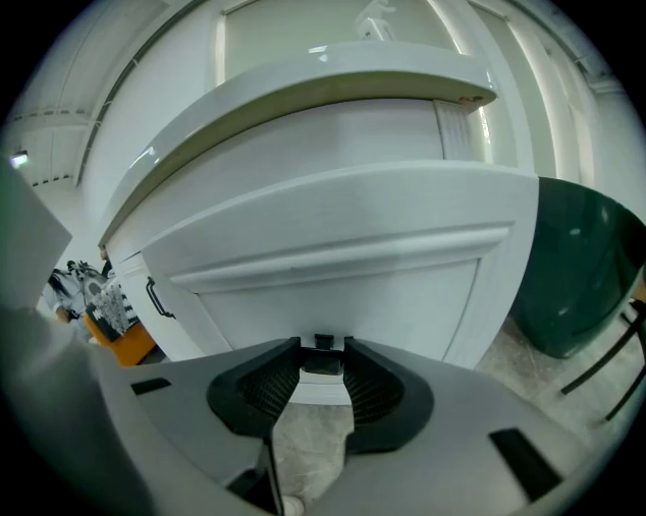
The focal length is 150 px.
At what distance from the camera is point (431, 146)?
0.13 m

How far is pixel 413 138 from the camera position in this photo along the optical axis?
0.431ft

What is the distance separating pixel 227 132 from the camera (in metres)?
0.12

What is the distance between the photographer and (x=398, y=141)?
0.13m

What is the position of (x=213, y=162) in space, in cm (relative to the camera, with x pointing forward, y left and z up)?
(14.5, 13.2, 11.7)

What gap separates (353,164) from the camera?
5.44 inches

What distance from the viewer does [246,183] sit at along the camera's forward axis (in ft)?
0.51

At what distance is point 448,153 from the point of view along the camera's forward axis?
122 mm

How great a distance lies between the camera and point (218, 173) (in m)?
0.15

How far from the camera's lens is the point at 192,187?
158 millimetres
